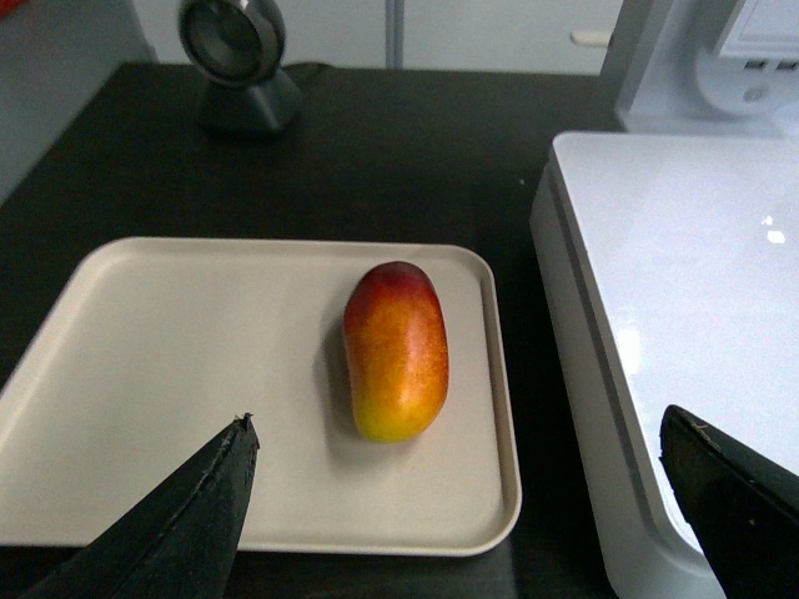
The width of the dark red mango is 56 millimeters.
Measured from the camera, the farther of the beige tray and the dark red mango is the beige tray.
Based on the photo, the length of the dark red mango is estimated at 107 millimeters.
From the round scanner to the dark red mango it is 340 millimeters.
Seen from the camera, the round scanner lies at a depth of 450 millimeters.
